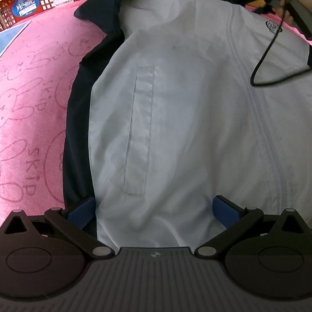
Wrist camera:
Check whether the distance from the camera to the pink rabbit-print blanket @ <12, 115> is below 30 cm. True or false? true
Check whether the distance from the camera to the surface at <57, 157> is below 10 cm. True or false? false
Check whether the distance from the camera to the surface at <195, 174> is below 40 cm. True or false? true
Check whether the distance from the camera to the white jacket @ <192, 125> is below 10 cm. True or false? false
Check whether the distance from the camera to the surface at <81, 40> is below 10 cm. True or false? false
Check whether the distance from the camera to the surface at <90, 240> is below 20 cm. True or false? true
